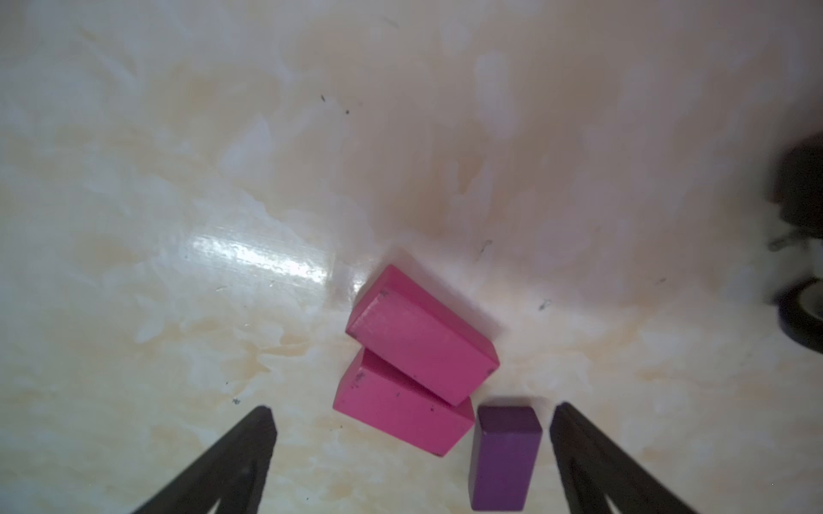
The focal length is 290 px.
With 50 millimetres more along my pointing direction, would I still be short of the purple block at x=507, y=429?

No

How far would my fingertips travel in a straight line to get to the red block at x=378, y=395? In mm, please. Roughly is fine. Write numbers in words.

Thirty-five millimetres

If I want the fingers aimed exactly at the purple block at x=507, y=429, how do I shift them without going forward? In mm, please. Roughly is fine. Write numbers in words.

Right forty-seven millimetres and down forty-three millimetres

